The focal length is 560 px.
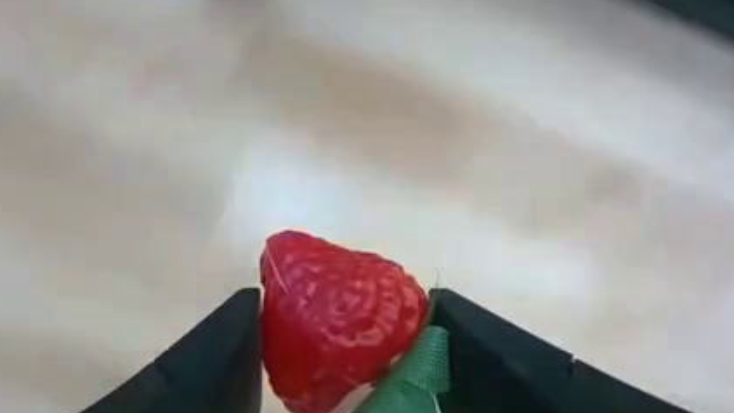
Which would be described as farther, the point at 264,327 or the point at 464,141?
the point at 464,141

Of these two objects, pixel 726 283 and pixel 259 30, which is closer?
pixel 259 30

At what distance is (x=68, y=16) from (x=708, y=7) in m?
0.23

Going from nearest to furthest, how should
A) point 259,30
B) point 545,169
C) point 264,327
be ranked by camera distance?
point 264,327 < point 259,30 < point 545,169

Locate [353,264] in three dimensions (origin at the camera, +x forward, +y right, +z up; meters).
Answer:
(0.093, -0.002, -0.010)

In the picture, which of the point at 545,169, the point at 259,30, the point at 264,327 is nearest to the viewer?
the point at 264,327

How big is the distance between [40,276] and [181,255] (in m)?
0.06

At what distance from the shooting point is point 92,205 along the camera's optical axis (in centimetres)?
22.2

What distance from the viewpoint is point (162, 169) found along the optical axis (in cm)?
22.0

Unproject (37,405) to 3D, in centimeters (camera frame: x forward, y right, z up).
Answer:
(24.4, -15.2, -9.2)

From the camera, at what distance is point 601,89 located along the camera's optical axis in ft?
0.73

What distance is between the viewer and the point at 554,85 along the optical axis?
223 millimetres

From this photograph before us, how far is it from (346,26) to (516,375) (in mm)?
164

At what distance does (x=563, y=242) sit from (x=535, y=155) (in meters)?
0.04

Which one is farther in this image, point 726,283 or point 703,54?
point 726,283

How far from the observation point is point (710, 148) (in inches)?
9.16

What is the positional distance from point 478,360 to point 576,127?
0.534 ft

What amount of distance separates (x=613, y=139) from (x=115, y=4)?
196 millimetres

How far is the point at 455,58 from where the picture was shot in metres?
0.22

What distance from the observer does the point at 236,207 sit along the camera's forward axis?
226 millimetres

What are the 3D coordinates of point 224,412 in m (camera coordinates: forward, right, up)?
(0.063, -0.016, -0.024)

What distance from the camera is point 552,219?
0.24 meters

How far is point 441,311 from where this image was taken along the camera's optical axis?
3.89 inches
